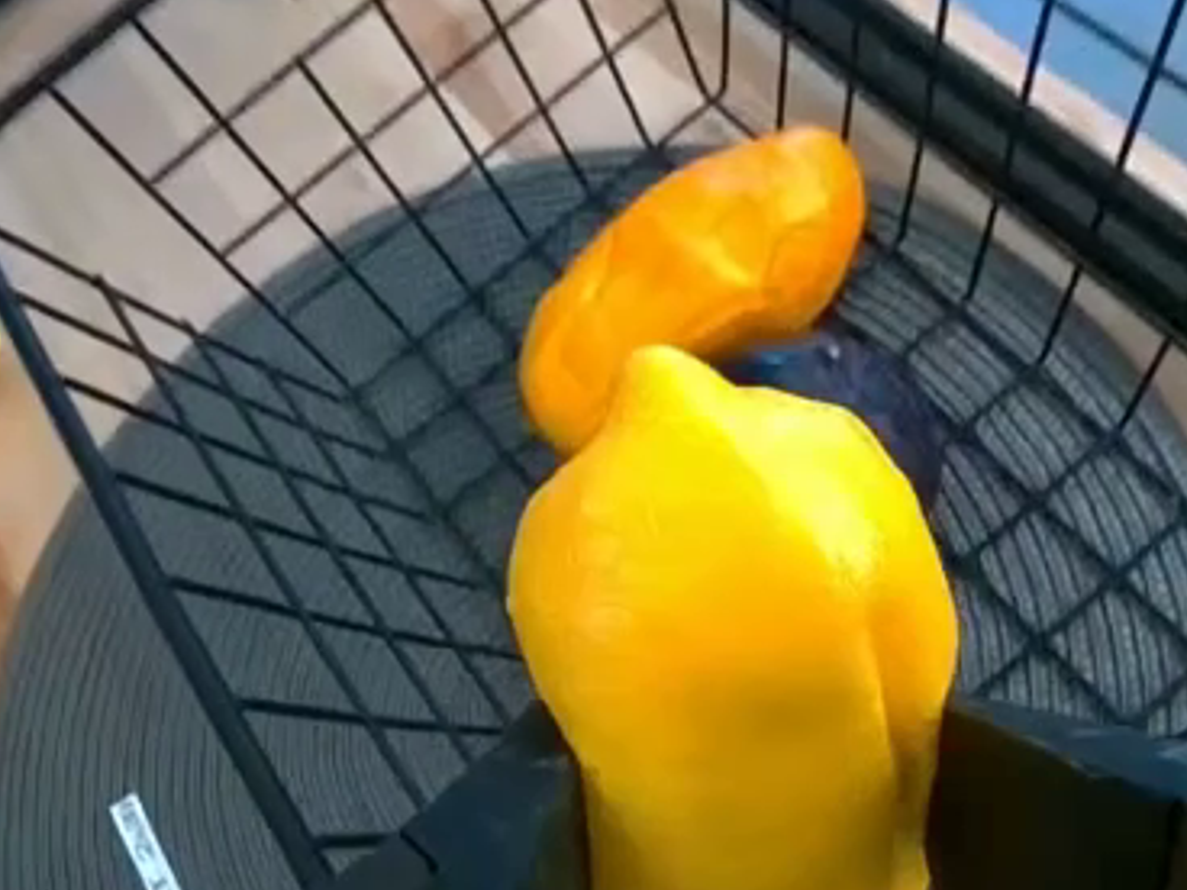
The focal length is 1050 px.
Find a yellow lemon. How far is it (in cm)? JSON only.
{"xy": [730, 585], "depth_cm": 8.8}
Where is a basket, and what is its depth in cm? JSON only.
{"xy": [1182, 304], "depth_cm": 27.5}
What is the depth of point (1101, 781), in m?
0.069
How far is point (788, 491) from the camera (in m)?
0.090
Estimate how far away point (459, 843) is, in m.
0.071
